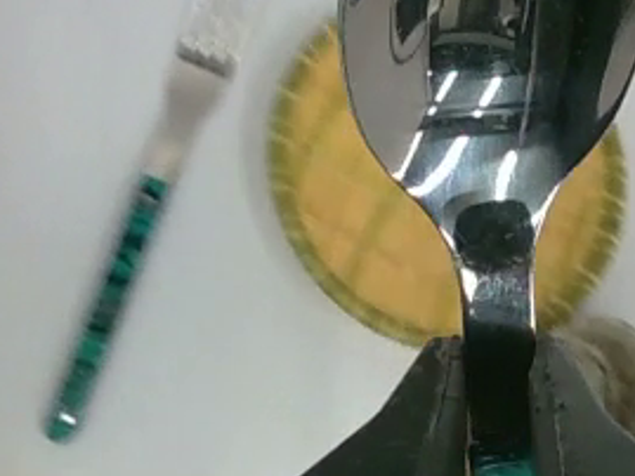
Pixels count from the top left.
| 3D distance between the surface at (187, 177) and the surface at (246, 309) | 0.064 meters |
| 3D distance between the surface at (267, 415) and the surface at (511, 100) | 0.319 meters |
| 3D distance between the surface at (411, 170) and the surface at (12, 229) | 0.320 meters |
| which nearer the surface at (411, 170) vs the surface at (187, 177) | the surface at (411, 170) |
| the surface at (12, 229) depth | 0.409 meters |
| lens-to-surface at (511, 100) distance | 0.112 meters |
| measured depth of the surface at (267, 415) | 0.414 meters |
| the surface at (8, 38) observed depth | 0.422 meters |
